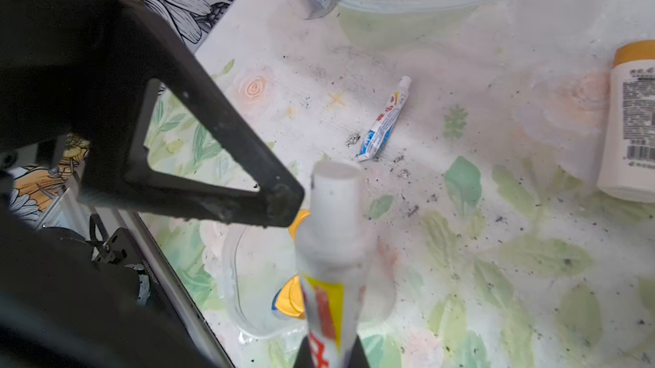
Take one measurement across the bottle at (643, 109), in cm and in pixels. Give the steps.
Actual span ≈ 12.1 cm
Opposite edges: (634, 201), (650, 40)
Span in pixels = √((650 - 634)² + (201 - 40)²) = 162 px
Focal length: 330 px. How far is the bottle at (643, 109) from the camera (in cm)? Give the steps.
Depth = focal length · actual span / span in pixels = 330 · 12.1 / 162 = 24.6 cm
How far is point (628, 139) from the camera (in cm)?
23.1
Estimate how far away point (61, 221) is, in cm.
53.1
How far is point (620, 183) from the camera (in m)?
0.23
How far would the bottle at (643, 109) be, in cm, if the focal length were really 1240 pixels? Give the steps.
Depth = focal length · actual span / span in pixels = 1240 · 12.1 / 162 = 92.6 cm
